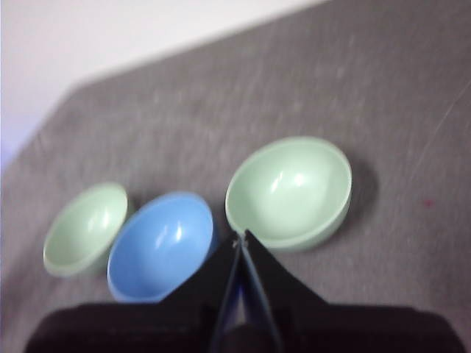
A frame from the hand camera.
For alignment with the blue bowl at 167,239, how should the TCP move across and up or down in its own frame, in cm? 9.6 to the left, then 16.3 down
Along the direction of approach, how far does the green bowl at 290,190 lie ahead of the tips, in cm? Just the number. 25.1
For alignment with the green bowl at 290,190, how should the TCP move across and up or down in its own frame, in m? 0.060 to the right, then 0.090 down
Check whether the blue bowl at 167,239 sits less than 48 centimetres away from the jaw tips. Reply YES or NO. YES
